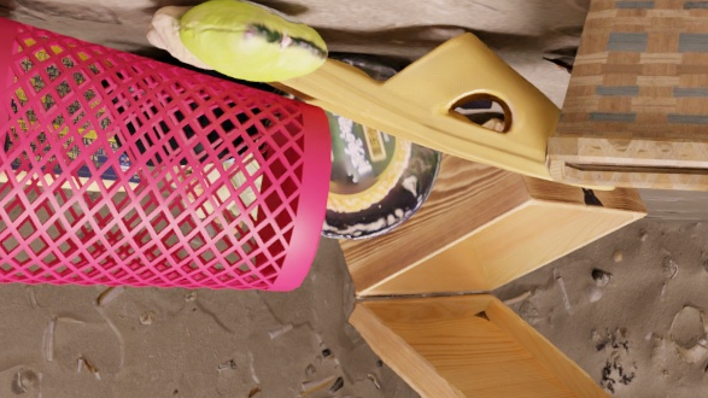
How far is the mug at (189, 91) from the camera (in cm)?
83.6
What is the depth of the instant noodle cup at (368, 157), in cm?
86.8
